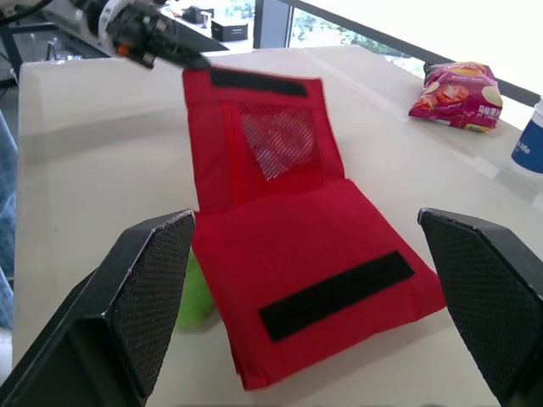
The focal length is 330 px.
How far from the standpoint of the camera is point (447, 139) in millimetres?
531

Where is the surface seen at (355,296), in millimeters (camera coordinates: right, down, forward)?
(61, 69, 241)

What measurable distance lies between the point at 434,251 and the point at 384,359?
0.177 m

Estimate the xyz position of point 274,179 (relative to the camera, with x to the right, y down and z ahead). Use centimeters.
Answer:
(0.3, -2.2, 33.3)

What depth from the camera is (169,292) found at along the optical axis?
8.1 centimetres

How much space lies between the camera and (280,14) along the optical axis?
4.357 ft

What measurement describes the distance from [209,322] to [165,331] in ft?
0.607

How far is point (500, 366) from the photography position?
0.222ft

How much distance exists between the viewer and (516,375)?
0.208ft

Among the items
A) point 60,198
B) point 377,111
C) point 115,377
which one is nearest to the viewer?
point 115,377

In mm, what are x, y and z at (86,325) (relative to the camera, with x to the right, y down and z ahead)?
(-32, 21, 56)

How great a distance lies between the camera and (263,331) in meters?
0.219

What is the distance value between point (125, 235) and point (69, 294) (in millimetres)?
18

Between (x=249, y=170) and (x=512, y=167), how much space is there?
416 mm

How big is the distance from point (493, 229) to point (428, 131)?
52.6cm

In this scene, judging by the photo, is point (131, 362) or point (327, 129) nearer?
point (131, 362)

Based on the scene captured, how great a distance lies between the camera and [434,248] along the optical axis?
0.096 m

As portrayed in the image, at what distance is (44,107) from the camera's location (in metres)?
0.493

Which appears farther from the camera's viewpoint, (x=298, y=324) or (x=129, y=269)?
(x=298, y=324)

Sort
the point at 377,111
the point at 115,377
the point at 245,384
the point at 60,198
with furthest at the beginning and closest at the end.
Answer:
the point at 377,111, the point at 60,198, the point at 245,384, the point at 115,377

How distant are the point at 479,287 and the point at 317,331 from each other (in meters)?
0.166

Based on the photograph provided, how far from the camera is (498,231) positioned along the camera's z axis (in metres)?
0.075

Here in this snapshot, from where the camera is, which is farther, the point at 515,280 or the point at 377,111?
the point at 377,111
